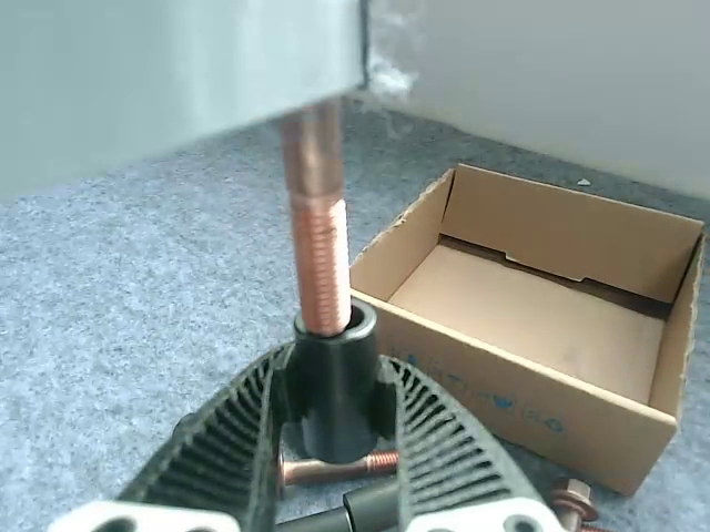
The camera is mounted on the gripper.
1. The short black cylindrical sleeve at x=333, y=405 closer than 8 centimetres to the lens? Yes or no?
no
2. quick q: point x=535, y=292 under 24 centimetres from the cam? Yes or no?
no
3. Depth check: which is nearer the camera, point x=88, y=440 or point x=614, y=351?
point x=88, y=440
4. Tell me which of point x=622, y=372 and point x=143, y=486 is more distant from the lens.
point x=622, y=372
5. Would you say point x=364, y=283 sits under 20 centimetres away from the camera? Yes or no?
no
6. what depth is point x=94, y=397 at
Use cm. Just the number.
25.8
